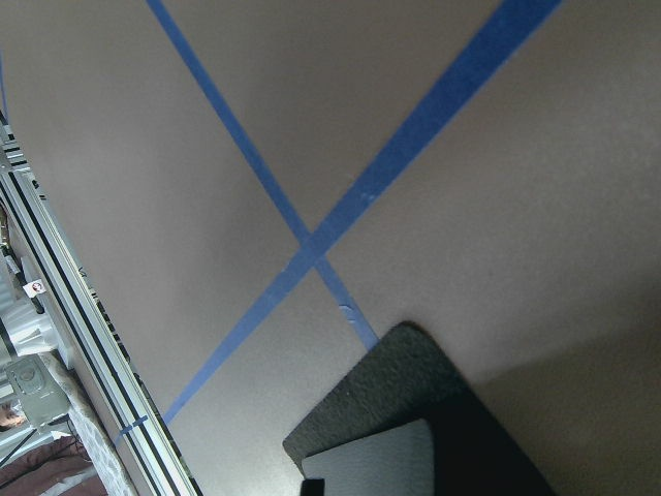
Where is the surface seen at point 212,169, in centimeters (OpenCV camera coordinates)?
(-5.9, -3.8, 23.8)

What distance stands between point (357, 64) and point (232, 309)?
6.80 inches

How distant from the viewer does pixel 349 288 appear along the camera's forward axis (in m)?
0.187

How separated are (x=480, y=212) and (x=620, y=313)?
0.041 m

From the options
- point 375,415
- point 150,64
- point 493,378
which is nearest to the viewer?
point 493,378

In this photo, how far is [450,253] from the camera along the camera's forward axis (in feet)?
0.469

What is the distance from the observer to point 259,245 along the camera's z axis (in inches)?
8.96

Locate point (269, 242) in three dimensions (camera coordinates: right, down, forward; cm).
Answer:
(-2.9, -0.2, 22.1)

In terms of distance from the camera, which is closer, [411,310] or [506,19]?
[506,19]

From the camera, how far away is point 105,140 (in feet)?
1.117

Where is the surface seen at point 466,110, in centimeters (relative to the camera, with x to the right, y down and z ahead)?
(3.5, -3.5, 12.3)

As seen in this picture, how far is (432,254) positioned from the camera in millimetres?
149

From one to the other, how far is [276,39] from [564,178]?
110 millimetres

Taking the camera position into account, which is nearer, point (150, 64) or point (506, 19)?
point (506, 19)

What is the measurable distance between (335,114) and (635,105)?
0.089 metres

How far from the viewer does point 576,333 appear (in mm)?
122

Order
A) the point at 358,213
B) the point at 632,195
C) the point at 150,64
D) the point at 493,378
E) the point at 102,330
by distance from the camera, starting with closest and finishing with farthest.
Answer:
1. the point at 632,195
2. the point at 493,378
3. the point at 358,213
4. the point at 150,64
5. the point at 102,330

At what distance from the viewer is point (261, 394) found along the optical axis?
0.287 meters

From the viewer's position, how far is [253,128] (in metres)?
0.198

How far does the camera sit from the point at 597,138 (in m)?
0.103

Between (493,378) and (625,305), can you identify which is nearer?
(625,305)

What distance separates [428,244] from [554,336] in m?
0.044

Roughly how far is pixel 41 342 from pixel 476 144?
1.289 metres
